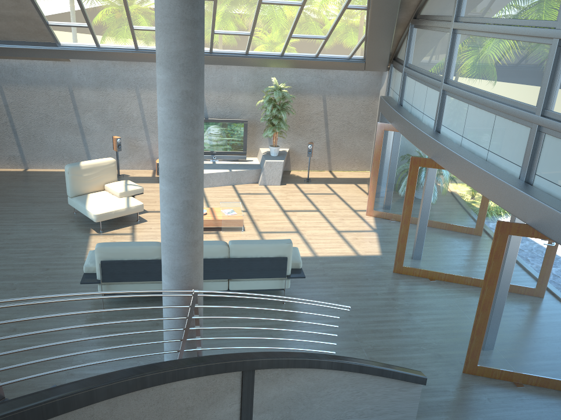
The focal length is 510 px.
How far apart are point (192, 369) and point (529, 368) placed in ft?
15.4

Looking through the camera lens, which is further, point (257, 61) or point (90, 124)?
point (90, 124)

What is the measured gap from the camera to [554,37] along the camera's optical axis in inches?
208

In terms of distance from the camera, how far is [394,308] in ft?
24.4

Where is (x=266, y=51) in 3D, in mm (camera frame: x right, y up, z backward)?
(-303, 3392, -10943)

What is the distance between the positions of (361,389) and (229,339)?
2.56 m

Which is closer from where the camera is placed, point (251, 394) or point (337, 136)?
point (251, 394)

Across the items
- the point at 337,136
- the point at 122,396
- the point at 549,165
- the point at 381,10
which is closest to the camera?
the point at 122,396

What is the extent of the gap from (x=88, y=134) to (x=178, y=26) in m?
9.29

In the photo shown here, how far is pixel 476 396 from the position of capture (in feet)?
19.0

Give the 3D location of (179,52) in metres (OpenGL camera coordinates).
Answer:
(-0.77, 1.20, -3.90)

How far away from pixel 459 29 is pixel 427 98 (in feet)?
4.69

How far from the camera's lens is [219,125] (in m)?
12.3

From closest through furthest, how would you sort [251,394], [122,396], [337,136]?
1. [122,396]
2. [251,394]
3. [337,136]

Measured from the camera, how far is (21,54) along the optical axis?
10.5 metres

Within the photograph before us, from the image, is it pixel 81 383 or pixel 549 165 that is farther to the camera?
pixel 549 165

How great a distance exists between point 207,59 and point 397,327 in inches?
278

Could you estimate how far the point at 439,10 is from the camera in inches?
328

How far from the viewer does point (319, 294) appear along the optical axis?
7.68 meters

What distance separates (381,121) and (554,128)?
6.07 metres

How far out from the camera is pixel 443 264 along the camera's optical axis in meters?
8.20

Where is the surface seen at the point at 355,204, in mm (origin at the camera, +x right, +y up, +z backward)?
(1660, 122, -11387)

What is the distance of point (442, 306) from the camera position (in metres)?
7.56
